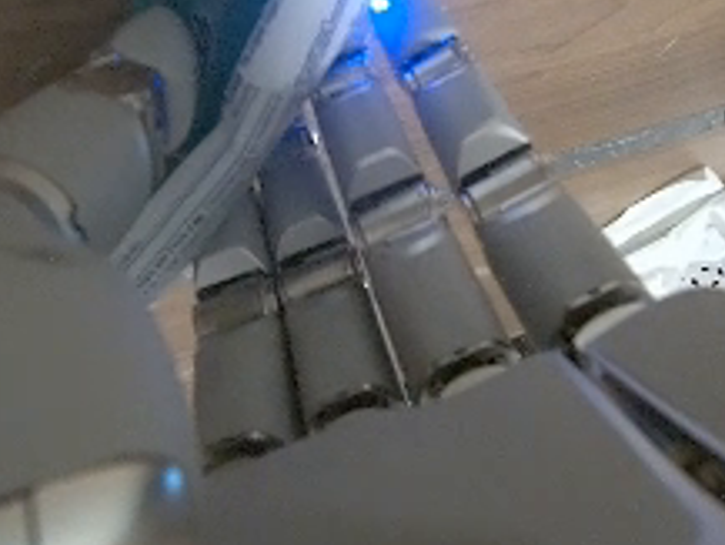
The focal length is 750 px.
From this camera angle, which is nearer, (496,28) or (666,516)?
(666,516)

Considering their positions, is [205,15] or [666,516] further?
[205,15]

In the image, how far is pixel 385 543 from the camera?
0.065 m

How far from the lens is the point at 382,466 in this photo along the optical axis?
0.071m

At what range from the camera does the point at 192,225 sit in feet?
0.412

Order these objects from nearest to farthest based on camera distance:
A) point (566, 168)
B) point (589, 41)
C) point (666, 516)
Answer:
point (666, 516), point (589, 41), point (566, 168)

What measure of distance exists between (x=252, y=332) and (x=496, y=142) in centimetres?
4.7

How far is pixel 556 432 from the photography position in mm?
69

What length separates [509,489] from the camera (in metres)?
0.066

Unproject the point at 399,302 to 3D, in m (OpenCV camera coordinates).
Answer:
(0.005, 0.004, 0.110)

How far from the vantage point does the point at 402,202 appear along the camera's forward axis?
0.384 ft

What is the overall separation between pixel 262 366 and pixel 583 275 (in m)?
0.048

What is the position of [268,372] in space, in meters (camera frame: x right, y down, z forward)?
(-0.014, 0.014, 0.114)

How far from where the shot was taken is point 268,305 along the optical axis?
0.120m

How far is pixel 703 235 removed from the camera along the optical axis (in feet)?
1.371

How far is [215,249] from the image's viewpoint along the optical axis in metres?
0.126

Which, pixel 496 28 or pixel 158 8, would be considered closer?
pixel 158 8

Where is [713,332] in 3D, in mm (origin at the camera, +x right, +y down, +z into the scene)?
(36, 5, 78)

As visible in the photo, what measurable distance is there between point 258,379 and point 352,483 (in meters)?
0.045

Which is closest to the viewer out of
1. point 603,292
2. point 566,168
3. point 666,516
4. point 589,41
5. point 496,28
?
point 666,516

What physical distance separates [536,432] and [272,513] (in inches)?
0.98
